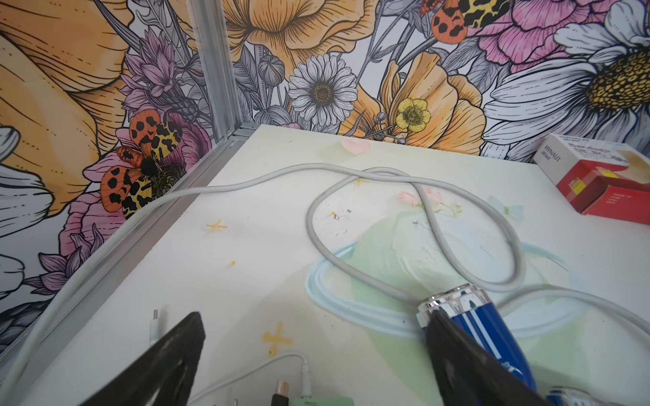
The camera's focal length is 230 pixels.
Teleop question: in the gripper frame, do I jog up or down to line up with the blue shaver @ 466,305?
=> down
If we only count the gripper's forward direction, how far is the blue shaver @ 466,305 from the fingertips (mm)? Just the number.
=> 49
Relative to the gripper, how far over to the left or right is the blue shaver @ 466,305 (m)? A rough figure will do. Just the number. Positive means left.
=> -0.10
